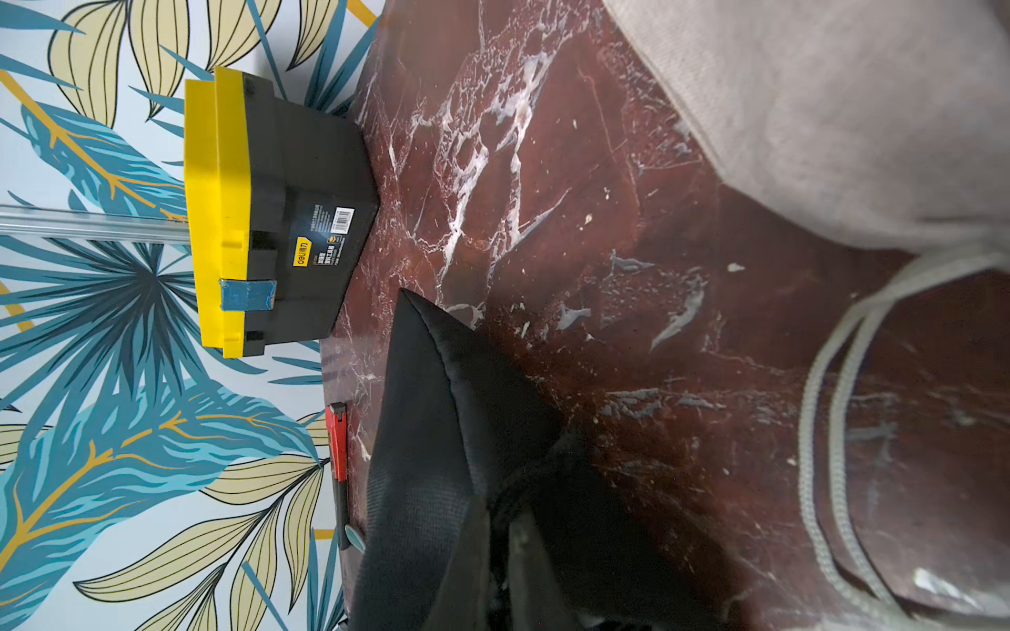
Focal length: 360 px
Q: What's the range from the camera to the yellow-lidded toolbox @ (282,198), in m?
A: 0.353
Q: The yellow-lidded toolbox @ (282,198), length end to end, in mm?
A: 348
